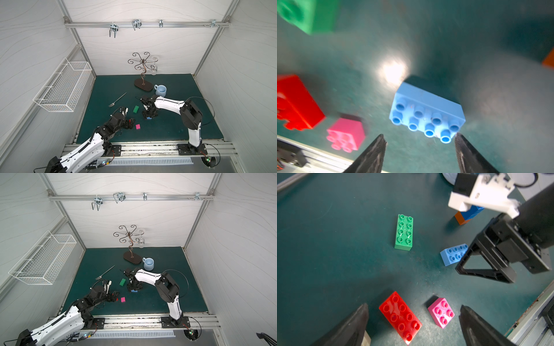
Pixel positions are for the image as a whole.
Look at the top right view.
how far should the hand go to the side and up or down to be in front of the light blue brick @ (426, 111)
Answer in millimeters.
=> 8 millimetres to the right and 30 millimetres up
